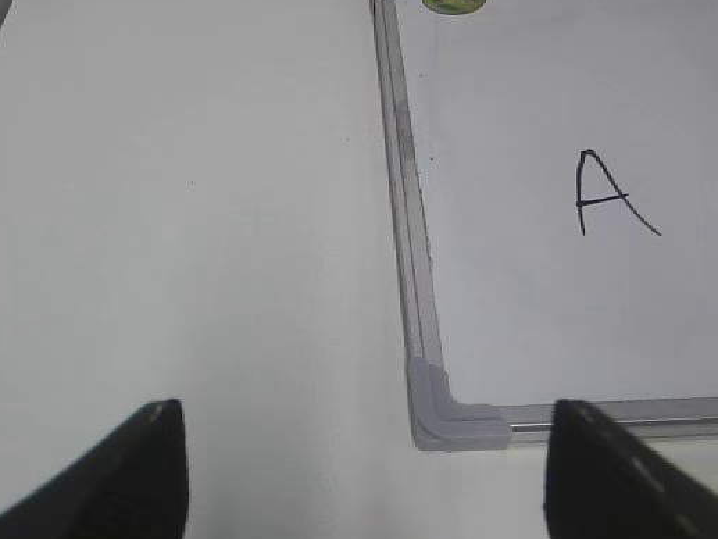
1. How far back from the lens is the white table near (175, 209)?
0.466 m
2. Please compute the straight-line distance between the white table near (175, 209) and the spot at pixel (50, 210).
0.086 m
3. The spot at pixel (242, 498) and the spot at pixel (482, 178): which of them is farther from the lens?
The spot at pixel (482, 178)
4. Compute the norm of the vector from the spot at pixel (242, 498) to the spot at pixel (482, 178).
0.260 m
